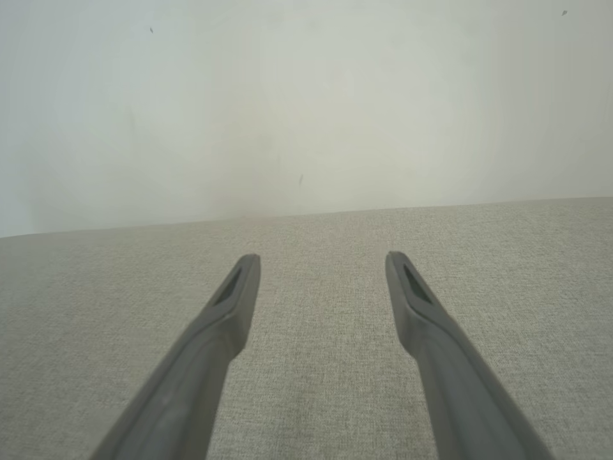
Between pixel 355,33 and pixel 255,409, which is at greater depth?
Pixel 355,33
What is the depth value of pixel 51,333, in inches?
9.4 inches
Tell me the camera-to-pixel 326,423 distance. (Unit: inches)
5.8 inches
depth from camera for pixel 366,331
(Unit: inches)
7.7 inches
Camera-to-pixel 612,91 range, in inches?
16.5 inches
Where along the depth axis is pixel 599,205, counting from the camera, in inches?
13.1 inches
